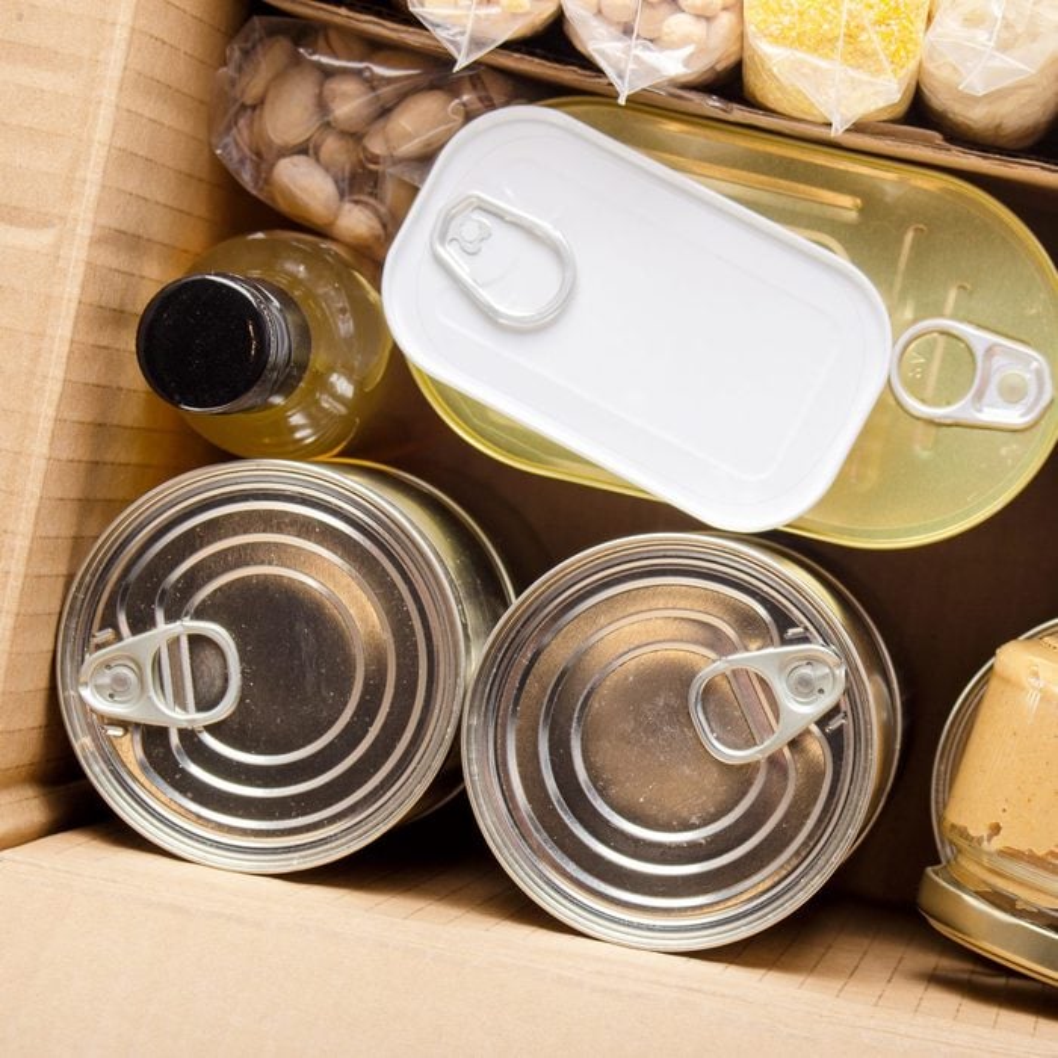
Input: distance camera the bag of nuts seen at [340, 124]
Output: 0.421 m
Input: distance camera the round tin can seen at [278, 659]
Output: 0.398 m
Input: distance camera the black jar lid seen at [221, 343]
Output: 0.366 m
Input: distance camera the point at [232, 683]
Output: 0.397 m
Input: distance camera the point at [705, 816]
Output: 0.391 m
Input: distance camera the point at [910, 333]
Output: 0.407 m
